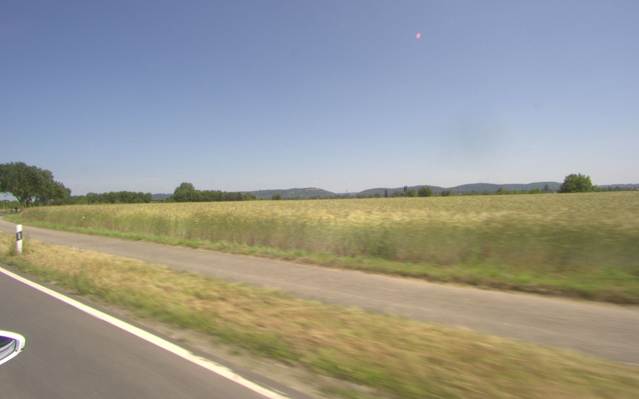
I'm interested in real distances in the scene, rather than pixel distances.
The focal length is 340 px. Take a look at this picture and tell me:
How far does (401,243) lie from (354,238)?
1.61 metres

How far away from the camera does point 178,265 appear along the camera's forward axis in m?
8.69

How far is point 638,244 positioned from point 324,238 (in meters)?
7.87

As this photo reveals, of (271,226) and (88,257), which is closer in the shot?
(88,257)

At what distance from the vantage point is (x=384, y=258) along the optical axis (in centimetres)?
973

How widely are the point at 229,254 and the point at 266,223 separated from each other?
3.10 m

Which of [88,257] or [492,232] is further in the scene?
[88,257]

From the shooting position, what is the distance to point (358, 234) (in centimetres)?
1095

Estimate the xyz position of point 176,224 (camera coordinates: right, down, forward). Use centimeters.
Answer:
(-745, 126, 1768)

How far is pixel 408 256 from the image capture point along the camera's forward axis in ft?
30.7

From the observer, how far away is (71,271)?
7387mm

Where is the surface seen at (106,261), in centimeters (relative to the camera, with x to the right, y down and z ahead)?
(-555, 156, 882)

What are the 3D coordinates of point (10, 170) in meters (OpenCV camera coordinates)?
(-55.65, -4.99, 61.47)

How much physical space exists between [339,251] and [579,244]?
628 centimetres

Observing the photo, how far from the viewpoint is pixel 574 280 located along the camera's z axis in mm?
6211

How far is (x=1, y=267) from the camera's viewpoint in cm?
846

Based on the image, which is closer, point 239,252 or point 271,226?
point 239,252

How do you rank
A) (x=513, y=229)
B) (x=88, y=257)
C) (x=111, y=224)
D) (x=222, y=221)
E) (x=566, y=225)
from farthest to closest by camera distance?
(x=111, y=224), (x=222, y=221), (x=88, y=257), (x=513, y=229), (x=566, y=225)

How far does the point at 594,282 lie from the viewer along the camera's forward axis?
19.3 feet

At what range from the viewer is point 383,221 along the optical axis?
1082 cm

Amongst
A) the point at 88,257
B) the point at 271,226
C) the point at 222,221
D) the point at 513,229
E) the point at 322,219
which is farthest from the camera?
the point at 222,221

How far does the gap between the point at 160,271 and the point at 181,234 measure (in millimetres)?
9890

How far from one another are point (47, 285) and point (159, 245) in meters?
6.92
